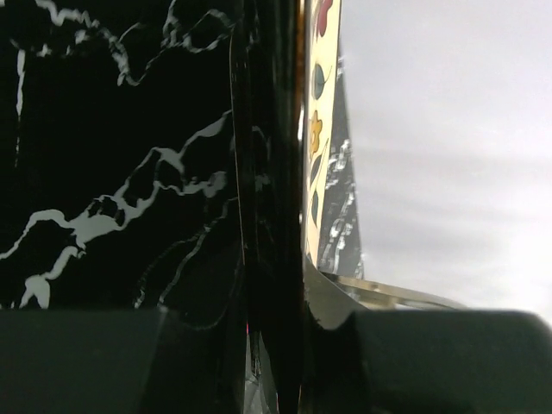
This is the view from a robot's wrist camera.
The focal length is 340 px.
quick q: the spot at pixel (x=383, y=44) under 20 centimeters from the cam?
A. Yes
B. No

B. No

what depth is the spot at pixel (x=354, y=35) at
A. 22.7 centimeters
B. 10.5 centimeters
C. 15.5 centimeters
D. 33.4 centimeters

D. 33.4 centimeters

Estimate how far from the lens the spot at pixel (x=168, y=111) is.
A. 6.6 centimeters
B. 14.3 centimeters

B. 14.3 centimeters

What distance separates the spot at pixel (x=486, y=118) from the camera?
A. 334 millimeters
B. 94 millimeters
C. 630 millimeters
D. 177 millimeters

A. 334 millimeters

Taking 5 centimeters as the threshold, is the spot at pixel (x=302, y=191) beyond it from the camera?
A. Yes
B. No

A. Yes

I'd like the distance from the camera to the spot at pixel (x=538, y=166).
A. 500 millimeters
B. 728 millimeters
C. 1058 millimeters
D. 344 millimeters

D. 344 millimeters

